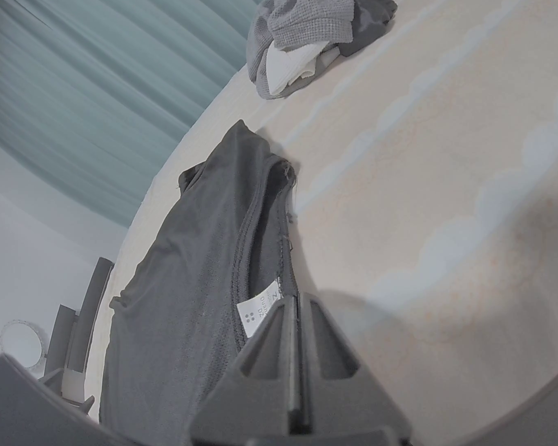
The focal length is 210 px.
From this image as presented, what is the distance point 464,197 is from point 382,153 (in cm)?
5.0

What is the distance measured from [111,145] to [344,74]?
2024 millimetres

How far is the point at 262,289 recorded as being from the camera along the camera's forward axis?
118mm

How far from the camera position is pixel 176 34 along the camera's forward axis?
928mm

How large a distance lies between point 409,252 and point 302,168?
0.310 ft

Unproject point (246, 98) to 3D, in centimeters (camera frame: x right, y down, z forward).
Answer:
(-7.1, -25.4, 38.8)

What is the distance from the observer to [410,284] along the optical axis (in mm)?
70

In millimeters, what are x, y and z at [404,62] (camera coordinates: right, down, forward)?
(91, -112, 109)

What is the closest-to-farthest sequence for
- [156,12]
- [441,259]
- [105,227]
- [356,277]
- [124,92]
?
[441,259]
[356,277]
[156,12]
[124,92]
[105,227]

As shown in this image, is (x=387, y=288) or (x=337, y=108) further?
(x=337, y=108)

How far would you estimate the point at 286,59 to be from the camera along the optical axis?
0.609 ft

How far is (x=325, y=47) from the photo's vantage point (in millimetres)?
171

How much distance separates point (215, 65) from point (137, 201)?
1583 mm

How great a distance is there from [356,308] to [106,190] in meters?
2.511

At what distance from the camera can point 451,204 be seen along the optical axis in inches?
2.64

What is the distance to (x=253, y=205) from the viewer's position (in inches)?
5.63

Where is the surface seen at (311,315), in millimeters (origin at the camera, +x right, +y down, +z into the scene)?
(12, 35, 77)

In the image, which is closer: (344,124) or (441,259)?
(441,259)

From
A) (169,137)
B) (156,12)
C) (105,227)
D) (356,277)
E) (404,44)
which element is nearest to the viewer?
(356,277)

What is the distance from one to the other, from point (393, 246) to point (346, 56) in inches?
8.07

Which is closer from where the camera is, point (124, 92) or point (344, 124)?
point (344, 124)

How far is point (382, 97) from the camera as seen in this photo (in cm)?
11.4

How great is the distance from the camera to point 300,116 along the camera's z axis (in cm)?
18.4
